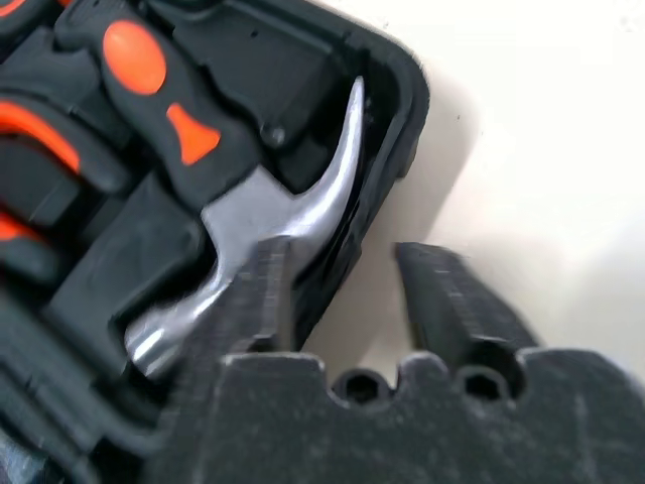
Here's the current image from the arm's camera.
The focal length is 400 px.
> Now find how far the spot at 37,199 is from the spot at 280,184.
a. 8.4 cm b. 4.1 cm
a. 8.4 cm
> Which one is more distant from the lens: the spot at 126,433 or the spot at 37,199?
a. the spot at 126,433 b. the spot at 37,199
b. the spot at 37,199
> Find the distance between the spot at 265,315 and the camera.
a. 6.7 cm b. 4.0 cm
a. 6.7 cm
